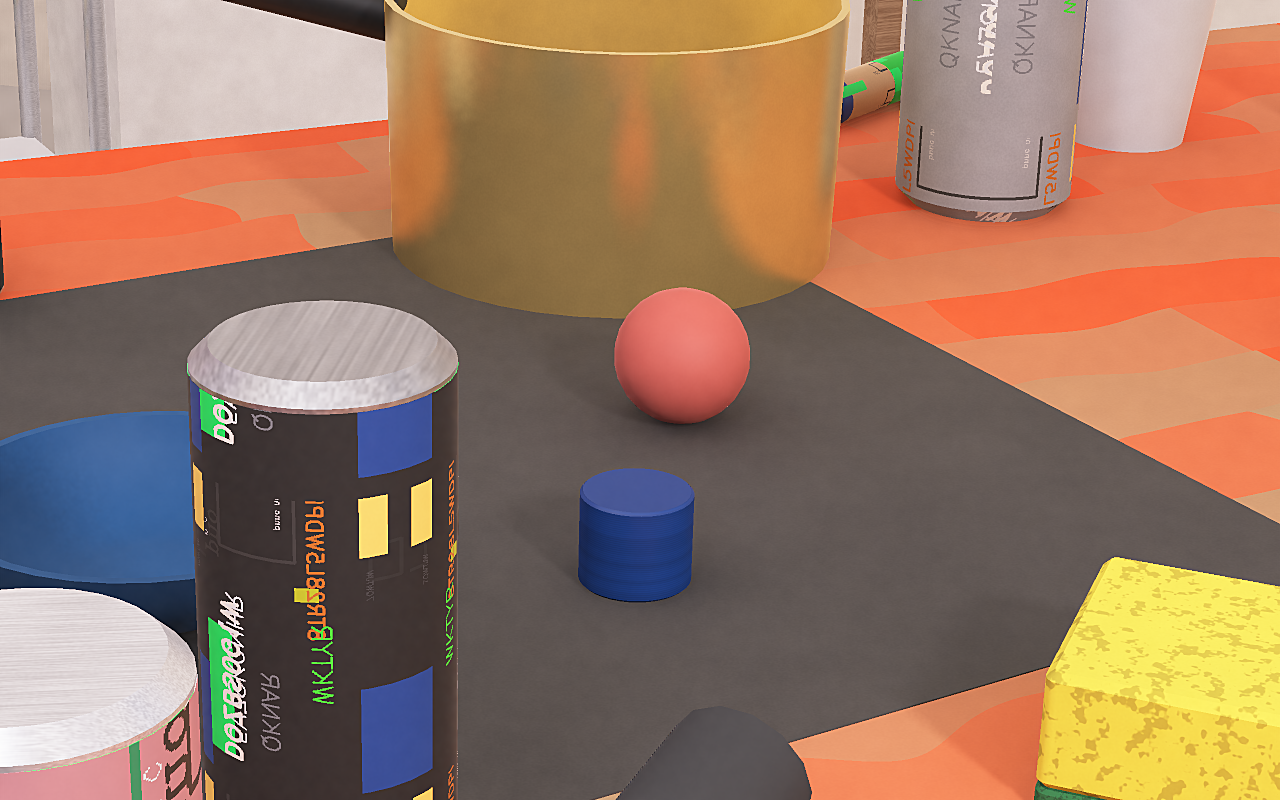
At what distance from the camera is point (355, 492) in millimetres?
502

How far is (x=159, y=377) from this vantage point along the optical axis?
33.68 inches

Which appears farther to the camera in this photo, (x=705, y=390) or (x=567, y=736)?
(x=705, y=390)

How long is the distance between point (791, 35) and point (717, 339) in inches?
9.39

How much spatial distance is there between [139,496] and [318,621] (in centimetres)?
24.7

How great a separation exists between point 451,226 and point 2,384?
0.171 m

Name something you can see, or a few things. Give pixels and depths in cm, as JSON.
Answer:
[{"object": "ball", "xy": [682, 355], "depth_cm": 80.6}]

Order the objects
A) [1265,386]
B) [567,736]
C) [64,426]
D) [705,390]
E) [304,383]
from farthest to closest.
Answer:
1. [1265,386]
2. [705,390]
3. [64,426]
4. [567,736]
5. [304,383]

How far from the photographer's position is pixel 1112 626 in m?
0.628

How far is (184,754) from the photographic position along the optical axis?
1.285 ft

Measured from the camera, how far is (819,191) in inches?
37.38

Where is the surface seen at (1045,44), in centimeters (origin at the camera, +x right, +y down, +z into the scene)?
(15.5, -13.6, 100.4)

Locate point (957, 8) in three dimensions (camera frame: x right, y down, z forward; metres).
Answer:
(0.121, -0.149, 1.001)

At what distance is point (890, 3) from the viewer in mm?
3053

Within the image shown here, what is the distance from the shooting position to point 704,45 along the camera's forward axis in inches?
40.98

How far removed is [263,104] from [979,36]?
1.322 m

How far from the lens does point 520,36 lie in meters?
1.038

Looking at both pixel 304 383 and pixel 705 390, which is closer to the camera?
pixel 304 383
